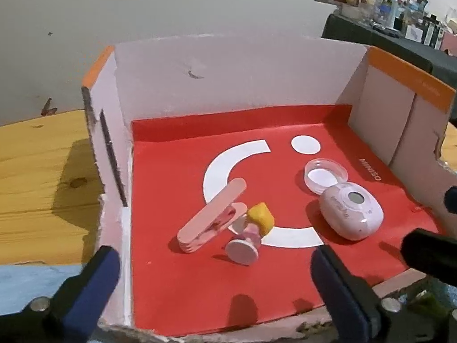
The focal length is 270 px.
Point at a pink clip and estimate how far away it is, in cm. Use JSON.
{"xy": [222, 210], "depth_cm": 18.2}
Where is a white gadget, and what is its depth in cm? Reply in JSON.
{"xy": [351, 210], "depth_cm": 17.9}
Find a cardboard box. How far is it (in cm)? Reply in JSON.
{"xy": [401, 107], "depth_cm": 22.7}
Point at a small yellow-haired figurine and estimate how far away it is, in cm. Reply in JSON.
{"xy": [242, 248], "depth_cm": 16.4}
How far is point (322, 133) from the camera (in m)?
0.295
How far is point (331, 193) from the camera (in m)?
0.196
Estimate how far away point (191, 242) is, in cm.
17.6
